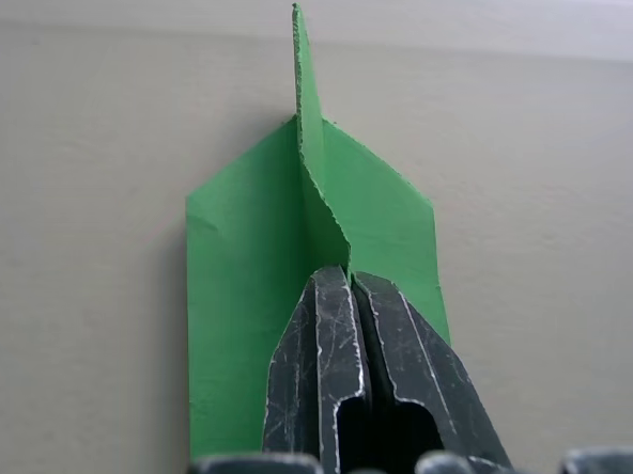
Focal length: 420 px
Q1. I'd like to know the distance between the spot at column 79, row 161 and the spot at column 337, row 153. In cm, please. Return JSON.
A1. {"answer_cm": 8.4}

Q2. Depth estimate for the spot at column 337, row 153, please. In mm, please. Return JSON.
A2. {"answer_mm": 141}

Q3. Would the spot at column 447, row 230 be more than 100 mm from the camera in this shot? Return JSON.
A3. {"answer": true}

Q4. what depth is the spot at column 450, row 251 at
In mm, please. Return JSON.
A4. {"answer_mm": 131}

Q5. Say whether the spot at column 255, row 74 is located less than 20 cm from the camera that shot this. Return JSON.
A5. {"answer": true}

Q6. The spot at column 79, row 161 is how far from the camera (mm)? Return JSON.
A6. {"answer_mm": 134}

